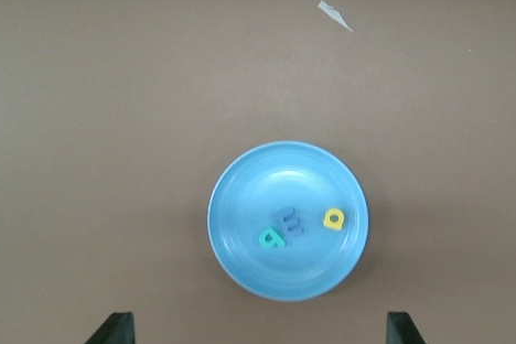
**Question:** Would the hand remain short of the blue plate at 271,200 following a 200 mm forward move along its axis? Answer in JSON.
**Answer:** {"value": true}

